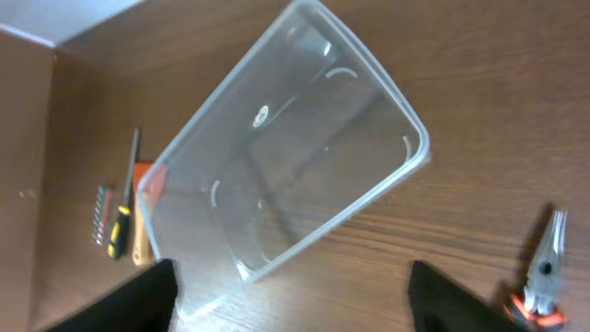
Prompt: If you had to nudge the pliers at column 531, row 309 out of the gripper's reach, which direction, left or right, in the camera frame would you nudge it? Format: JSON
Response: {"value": "right"}

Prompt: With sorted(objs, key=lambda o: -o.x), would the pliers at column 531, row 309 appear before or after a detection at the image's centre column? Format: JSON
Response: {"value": "before"}

